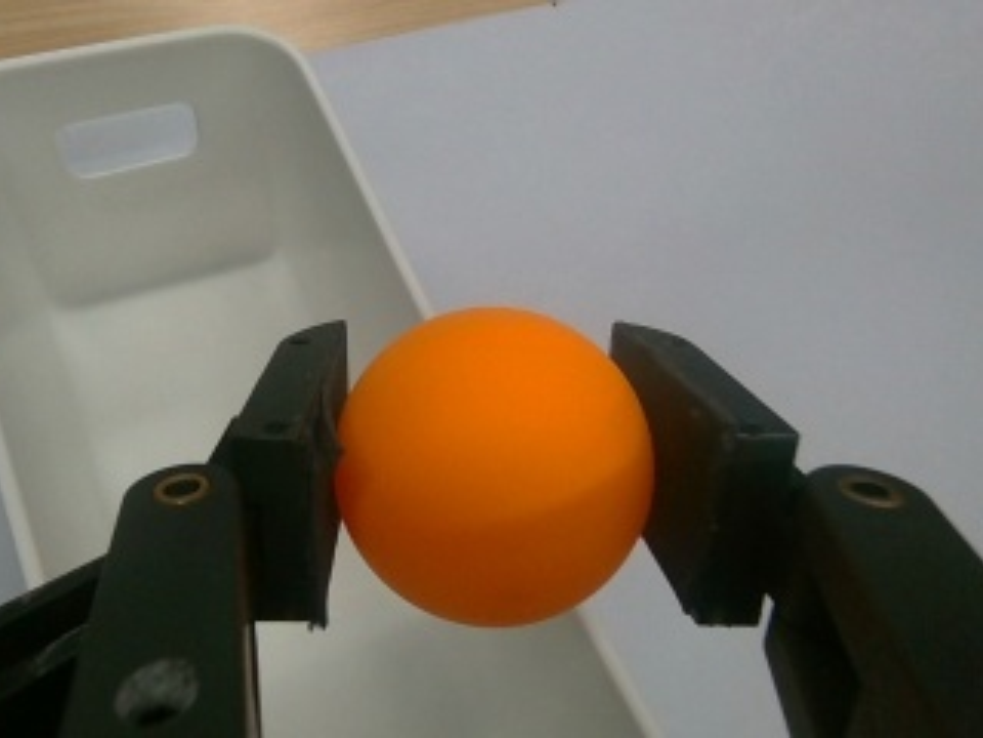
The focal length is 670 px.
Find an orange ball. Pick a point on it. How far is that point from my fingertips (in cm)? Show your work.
Where the fingertips would meet: at (472, 407), depth ≈ 11.2 cm
Orange ball: at (496, 472), depth ≈ 8.1 cm
Ahead = object depth - fingertip depth = 8.1 - 11.2 = -3.1 cm
Right of the fingertips ≈ 0.0 cm
Down from the fingertips ≈ 0.6 cm
Total distance = √(ahead² + right² + down²) = √((-3.1)² + 0.0² + 0.6²) = 3.2 cm
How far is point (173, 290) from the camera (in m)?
0.249
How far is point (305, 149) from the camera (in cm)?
19.7
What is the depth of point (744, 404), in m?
0.080
